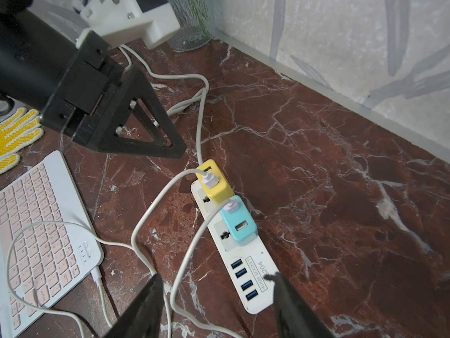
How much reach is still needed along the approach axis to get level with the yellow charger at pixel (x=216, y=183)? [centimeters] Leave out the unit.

11.5

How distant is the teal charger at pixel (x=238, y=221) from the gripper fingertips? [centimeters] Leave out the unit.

9.3

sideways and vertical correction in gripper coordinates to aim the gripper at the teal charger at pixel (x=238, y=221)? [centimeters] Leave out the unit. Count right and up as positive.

2.0, -3.5

